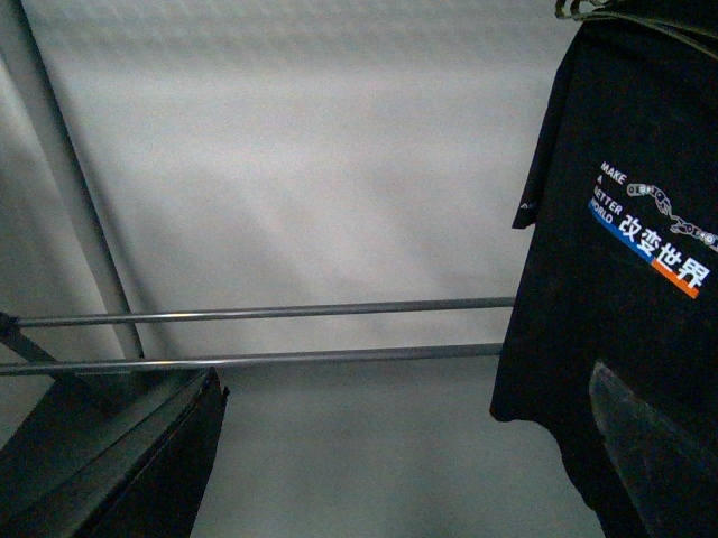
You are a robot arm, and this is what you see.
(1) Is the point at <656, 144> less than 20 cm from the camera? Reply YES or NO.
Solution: NO
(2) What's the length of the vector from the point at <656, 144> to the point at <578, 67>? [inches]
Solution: 7.0
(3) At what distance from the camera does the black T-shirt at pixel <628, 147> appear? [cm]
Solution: 56.9
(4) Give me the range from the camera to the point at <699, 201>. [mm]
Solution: 484
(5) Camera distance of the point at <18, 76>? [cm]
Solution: 107.7
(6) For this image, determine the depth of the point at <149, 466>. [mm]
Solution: 72
